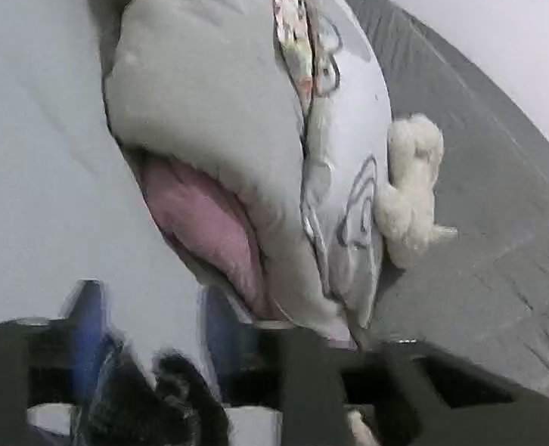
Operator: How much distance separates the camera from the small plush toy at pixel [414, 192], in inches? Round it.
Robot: 39
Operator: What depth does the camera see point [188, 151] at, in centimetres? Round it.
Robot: 67
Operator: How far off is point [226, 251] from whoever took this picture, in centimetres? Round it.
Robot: 70
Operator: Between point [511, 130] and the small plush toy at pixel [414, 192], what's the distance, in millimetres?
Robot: 447
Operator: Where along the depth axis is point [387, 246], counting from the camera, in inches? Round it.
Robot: 40
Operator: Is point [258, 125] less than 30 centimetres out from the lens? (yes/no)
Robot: No
